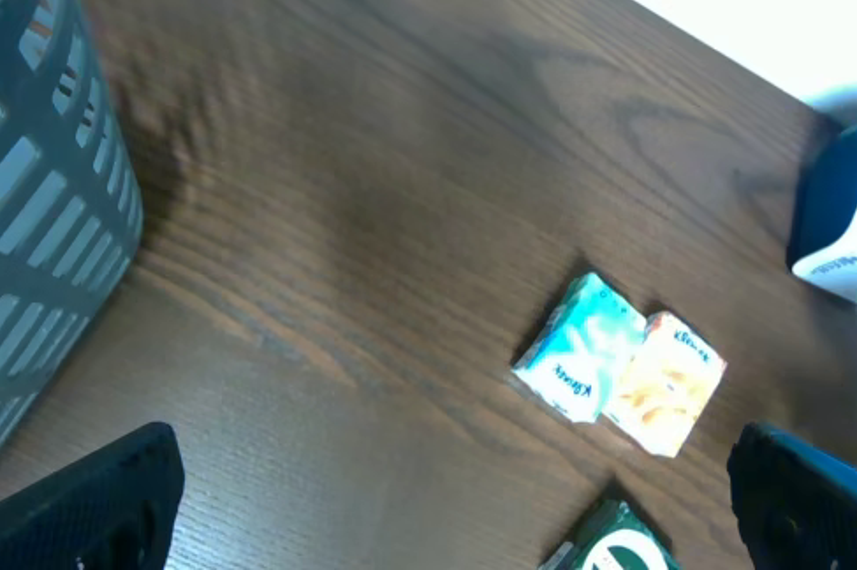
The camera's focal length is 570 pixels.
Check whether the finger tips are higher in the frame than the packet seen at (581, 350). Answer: No.
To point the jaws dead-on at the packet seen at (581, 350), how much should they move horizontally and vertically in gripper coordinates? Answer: Right: 0.076 meters, then down: 0.123 meters.
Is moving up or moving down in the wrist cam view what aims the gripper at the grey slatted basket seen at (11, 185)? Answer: Up.
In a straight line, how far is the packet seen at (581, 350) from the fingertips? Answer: Approximately 0.248 meters.
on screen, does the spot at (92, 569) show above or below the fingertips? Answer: Below.
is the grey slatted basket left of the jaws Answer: Yes.
